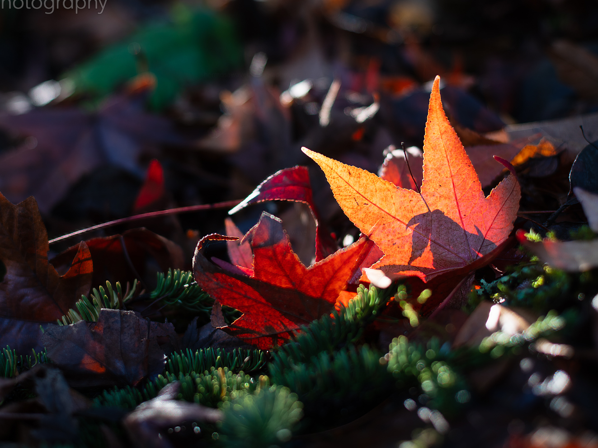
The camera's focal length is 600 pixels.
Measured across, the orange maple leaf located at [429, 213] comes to 8.1 cm.
